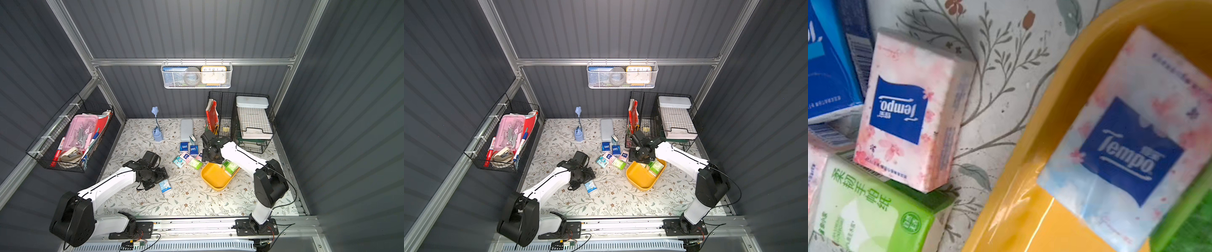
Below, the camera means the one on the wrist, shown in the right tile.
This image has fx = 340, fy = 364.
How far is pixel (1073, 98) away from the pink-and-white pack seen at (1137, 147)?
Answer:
approx. 0.032 m
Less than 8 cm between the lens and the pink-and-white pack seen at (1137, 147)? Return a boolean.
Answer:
false
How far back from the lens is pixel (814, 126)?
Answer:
approx. 0.252 m
